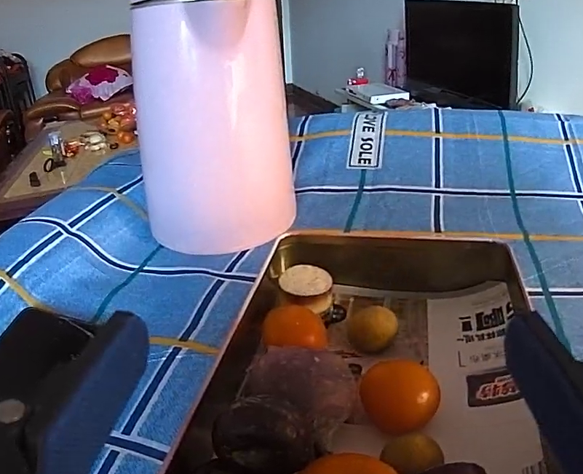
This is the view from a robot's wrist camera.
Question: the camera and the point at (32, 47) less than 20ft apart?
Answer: Yep.

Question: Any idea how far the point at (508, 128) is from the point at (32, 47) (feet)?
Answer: 13.9ft.

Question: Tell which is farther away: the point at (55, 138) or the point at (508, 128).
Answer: The point at (55, 138).

